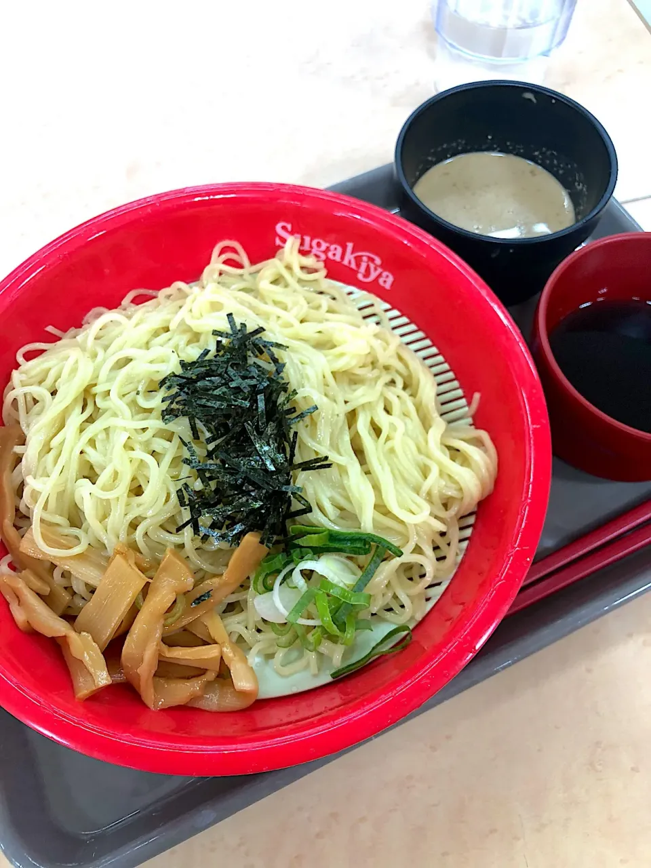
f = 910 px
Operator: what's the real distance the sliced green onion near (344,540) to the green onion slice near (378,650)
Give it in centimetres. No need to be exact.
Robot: ~4 cm
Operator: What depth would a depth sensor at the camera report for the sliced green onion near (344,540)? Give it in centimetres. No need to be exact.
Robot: ~35 cm
